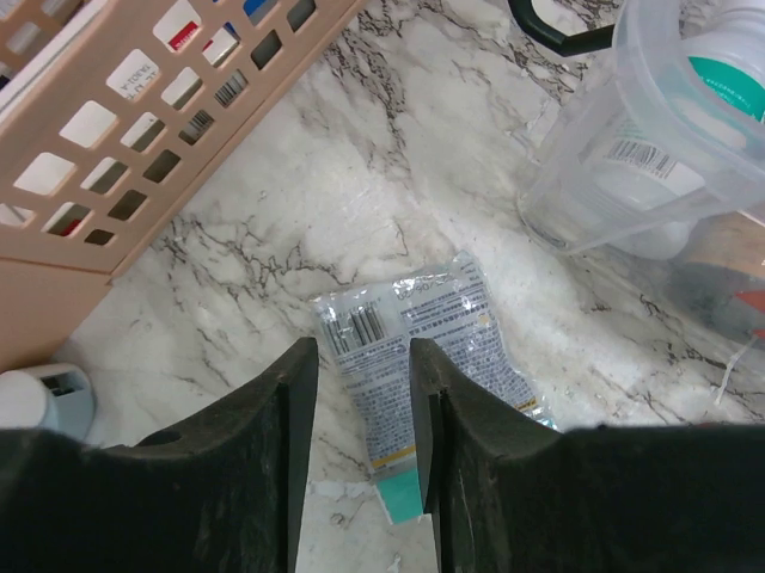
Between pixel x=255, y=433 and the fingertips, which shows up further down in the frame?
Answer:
Pixel x=255, y=433 is further down in the frame.
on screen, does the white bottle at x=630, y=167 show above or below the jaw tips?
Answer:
In the camera image, the white bottle at x=630, y=167 is above the jaw tips.
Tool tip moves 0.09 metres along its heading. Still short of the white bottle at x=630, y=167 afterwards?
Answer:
no
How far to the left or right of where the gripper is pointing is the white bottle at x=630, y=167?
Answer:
The side-to-side move that centers the gripper on the white bottle at x=630, y=167 is 0.087 metres to the right.
